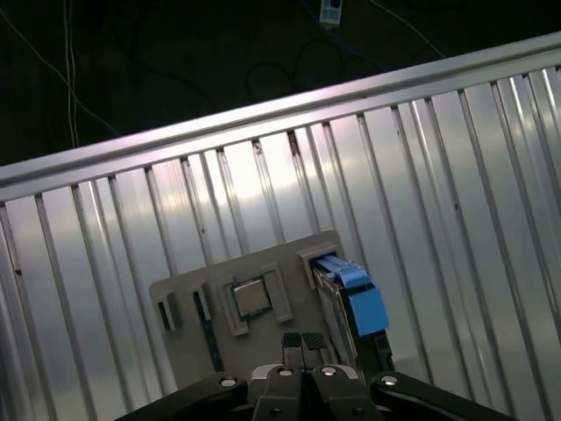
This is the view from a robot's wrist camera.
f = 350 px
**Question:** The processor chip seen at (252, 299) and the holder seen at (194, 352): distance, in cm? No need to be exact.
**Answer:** That's roughly 8cm.

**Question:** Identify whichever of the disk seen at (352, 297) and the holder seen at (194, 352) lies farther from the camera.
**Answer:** The farther one is the holder.

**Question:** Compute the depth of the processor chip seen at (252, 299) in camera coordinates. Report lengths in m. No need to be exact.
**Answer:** Around 0.36m.

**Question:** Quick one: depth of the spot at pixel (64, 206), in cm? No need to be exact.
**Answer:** Approximately 37cm.

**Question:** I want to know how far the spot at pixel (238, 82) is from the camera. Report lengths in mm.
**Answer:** Estimated at 1217mm.

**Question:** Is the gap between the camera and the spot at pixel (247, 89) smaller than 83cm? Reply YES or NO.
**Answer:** NO.

